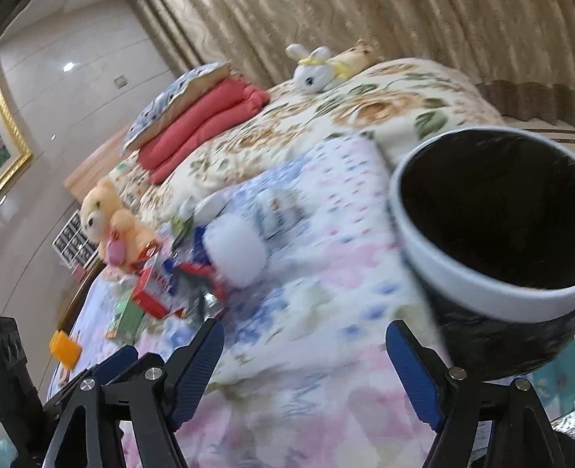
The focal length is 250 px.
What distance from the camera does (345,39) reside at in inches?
43.64

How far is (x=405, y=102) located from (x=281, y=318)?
1.363 feet

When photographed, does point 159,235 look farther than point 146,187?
No

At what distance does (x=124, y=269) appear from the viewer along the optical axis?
484mm

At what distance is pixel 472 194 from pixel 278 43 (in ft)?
5.137

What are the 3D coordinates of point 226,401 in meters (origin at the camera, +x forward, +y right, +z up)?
(0.159, -0.049, -0.126)

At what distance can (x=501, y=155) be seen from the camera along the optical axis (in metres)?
0.186

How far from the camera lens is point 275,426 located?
0.131m

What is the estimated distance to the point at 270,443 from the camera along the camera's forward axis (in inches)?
4.85

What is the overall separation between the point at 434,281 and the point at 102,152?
1610mm

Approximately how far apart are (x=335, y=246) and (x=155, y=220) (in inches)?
34.90

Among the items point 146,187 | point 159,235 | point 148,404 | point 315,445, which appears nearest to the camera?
point 148,404

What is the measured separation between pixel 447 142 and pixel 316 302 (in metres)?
0.201

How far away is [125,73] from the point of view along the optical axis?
1.270 meters

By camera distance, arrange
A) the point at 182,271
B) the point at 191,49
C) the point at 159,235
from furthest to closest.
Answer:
the point at 191,49 → the point at 159,235 → the point at 182,271

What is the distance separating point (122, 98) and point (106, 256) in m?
1.496

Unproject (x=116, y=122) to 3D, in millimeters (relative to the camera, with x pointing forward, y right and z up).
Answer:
(1271, -1128, 750)

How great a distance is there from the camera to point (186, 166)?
80.9cm

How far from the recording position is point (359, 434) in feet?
0.344

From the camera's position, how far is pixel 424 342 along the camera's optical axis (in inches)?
5.03

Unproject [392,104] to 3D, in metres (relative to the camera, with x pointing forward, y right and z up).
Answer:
(0.392, 0.185, 0.239)

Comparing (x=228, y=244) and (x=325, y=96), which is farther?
(x=325, y=96)
